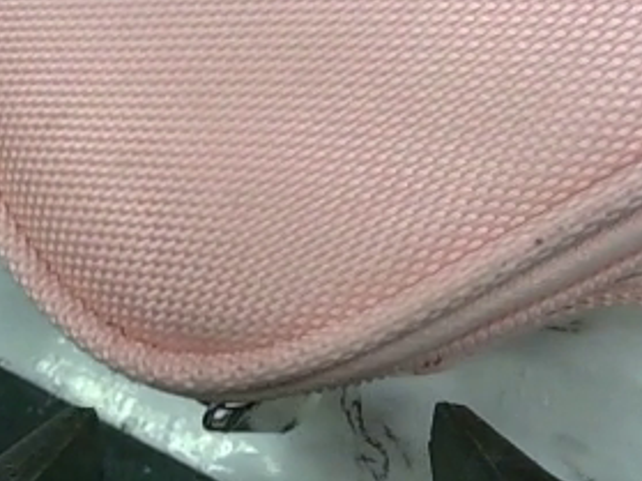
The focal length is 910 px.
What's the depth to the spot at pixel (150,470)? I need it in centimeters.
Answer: 21.1 centimeters
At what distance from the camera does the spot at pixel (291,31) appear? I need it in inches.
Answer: 4.4 inches
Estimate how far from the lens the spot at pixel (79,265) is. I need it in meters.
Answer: 0.116 meters
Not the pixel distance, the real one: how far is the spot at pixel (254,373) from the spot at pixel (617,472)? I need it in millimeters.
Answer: 108 millimeters
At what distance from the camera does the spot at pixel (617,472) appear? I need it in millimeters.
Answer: 184 millimeters
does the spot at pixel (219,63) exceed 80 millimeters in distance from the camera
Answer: yes
